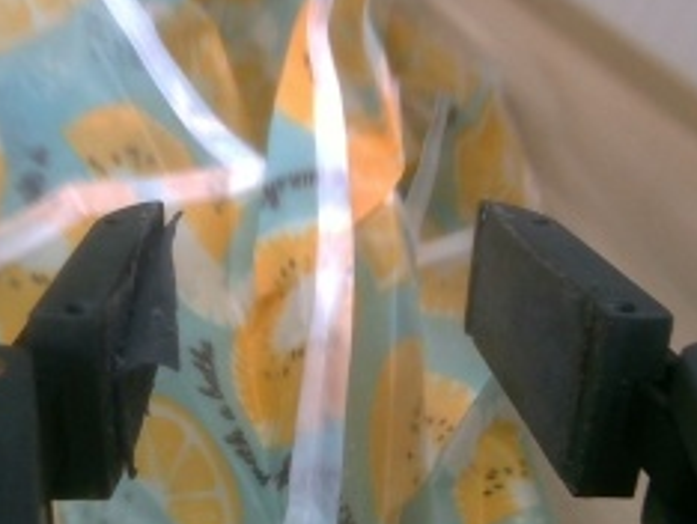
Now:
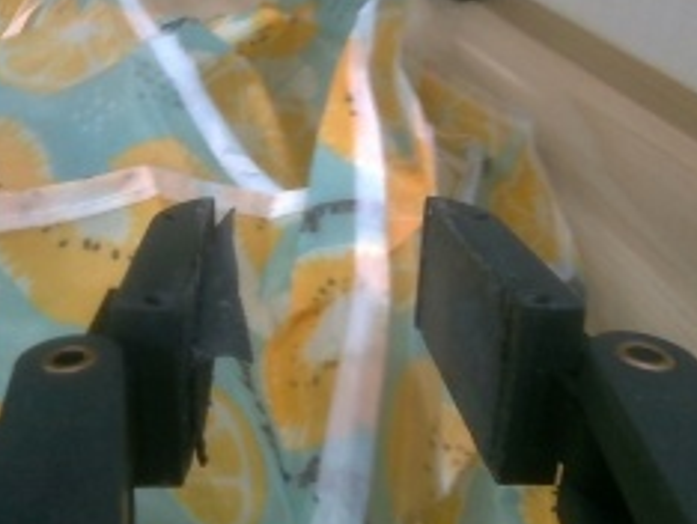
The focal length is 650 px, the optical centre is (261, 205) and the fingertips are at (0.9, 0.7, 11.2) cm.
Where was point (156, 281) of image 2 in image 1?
[80, 289]
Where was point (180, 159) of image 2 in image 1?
[141, 124]
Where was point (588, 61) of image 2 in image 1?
[561, 18]
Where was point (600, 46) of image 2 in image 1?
[574, 3]
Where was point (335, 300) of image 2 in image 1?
[298, 282]
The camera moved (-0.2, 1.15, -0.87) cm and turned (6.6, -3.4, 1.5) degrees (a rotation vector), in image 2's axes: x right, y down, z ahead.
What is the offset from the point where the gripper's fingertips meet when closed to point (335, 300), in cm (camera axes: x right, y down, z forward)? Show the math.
Match in image 1: (298, 282)
Lens distortion: small
With the camera's turn undone = (298, 282) rotated by (-6.6, 3.4, -1.5) degrees = (341, 358)
Shift in y = 358 − 300 = 58 px
Pixels from centre = 358 − 205 = 153 px
Depth = (focal length × move down − pixels from centre × move ahead) ÷ shift = (650 × 1.15 − 153 × (-0.87)) ÷ 58 = (747.5 − (-133.11)) ÷ 58 = 880.61 ÷ 58 = 15.2 cm
Right of the camera = (x − centre x) × depth ÷ focal length = (335 − 261) × 15.2 ÷ 650 = 1.7 cm
Down from the camera = (y − centre y) × depth ÷ focal length = (300 − 205) × 15.2 ÷ 650 = 2.2 cm
Offset = (right, down, depth) − fingertips = (1.7, 2.2, 15.2) − (0.9, 0.7, 11.2) = (0.8, 1.5, 4.0) cm
Between the fingers? no
